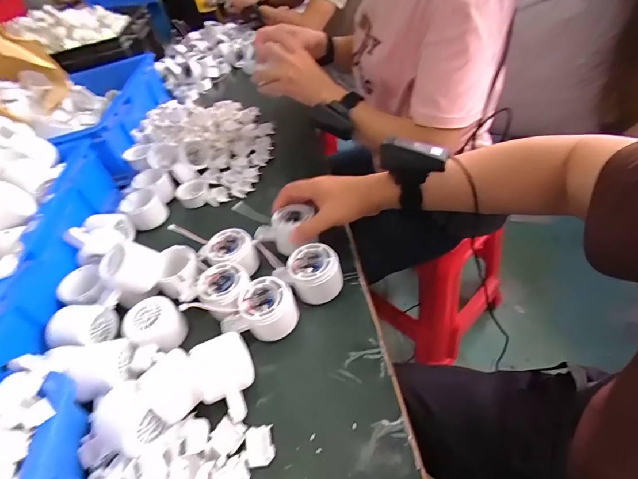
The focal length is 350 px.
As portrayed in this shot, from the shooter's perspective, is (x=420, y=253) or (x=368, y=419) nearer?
(x=368, y=419)

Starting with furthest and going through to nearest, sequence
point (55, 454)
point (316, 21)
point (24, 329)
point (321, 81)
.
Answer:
point (316, 21) → point (321, 81) → point (24, 329) → point (55, 454)

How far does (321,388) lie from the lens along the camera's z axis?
0.355 m

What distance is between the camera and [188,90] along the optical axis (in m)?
0.946

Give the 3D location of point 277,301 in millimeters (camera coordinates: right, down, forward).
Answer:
(-45, 68, 381)

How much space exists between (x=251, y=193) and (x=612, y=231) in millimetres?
485

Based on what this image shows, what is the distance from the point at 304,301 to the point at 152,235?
1.071ft

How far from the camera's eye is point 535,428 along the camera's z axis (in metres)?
0.430

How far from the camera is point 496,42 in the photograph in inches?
19.33

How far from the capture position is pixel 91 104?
860mm

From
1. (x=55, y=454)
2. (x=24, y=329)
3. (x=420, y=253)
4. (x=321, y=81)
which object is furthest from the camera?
(x=420, y=253)

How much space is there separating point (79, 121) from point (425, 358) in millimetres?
1115

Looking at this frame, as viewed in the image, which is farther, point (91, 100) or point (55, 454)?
point (91, 100)

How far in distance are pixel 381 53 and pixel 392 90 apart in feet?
0.207

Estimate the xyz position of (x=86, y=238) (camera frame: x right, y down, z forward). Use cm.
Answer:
(-33.2, -0.2, 49.9)

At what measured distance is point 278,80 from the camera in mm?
587

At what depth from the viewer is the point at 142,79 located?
80.1 cm

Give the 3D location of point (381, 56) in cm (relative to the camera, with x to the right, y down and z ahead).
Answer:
(10.6, -31.1, 59.8)

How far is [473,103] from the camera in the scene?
514 mm

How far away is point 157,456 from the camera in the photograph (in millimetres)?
324

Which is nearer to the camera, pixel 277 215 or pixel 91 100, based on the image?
pixel 277 215

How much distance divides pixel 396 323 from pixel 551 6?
1636 mm

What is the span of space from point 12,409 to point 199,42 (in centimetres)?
114.3
